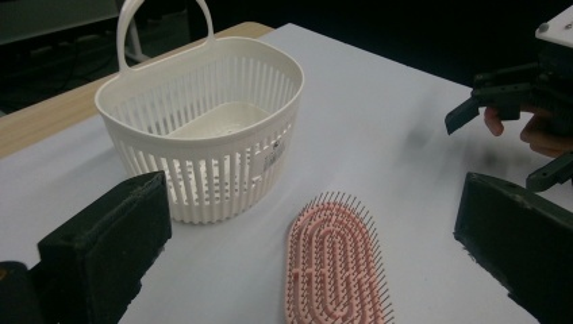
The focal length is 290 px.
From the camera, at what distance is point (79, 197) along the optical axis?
0.252 metres

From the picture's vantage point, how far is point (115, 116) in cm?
21.4

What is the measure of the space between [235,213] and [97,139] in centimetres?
17.3

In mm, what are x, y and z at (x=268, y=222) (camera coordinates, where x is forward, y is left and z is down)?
(261, 16, 53)

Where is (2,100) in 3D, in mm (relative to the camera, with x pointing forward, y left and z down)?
(1334, 1301, -282)

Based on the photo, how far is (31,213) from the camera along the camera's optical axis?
0.775 feet

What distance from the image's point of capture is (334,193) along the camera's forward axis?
0.976ft

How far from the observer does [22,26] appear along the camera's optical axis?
4.509 feet

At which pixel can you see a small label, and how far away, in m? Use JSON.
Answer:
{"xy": [272, 159], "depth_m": 0.237}

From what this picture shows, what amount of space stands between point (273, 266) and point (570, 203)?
347 millimetres

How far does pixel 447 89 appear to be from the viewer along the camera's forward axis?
1.614ft

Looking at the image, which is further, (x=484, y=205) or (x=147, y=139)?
(x=147, y=139)

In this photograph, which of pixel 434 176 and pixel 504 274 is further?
pixel 434 176

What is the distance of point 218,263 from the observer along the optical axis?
22.7 centimetres

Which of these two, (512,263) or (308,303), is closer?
(512,263)

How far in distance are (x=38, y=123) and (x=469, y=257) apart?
48.0cm

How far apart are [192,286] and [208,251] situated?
29mm

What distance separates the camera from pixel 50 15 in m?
1.425
